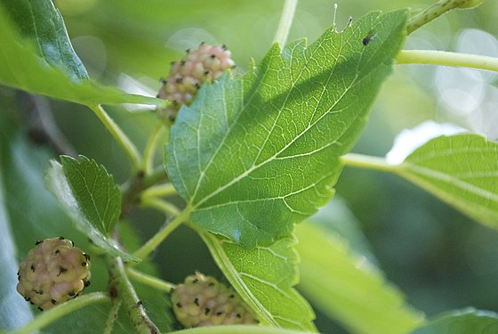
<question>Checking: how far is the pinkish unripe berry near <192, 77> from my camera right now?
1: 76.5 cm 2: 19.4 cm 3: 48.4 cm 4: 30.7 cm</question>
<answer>2: 19.4 cm</answer>
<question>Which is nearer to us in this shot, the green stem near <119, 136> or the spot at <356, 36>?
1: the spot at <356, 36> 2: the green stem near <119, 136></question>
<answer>1: the spot at <356, 36></answer>
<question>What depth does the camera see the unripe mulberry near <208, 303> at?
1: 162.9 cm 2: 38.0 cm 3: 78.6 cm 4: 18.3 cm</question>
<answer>4: 18.3 cm</answer>
